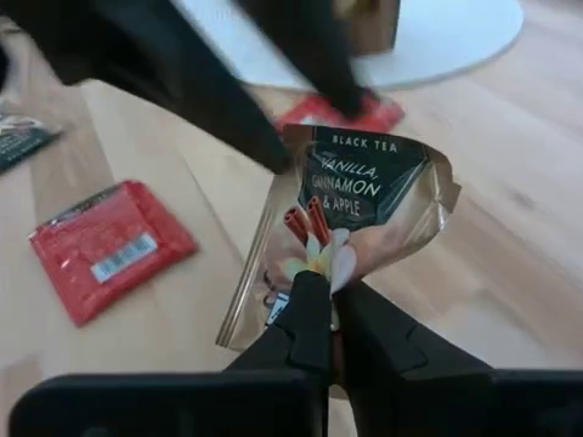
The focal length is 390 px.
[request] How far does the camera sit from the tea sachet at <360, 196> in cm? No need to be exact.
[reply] 10
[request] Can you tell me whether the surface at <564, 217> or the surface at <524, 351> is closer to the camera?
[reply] surface at <524, 351>
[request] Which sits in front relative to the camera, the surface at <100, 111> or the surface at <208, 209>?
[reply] surface at <208, 209>
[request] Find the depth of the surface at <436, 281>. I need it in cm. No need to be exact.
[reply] 18
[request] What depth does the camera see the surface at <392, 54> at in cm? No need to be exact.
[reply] 33
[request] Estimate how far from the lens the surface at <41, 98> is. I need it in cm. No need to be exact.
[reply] 32
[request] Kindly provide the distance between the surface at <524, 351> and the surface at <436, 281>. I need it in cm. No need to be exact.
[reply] 4
